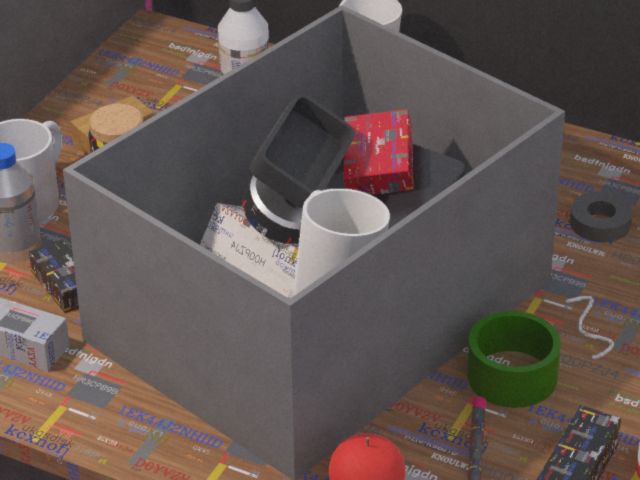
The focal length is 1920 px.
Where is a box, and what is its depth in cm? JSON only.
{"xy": [380, 153], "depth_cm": 196.5}
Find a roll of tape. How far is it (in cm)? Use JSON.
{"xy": [510, 378], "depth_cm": 187.9}
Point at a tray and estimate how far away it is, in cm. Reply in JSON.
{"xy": [302, 150], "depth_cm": 194.3}
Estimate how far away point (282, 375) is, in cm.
175.3
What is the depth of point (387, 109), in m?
2.10
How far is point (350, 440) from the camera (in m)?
1.78
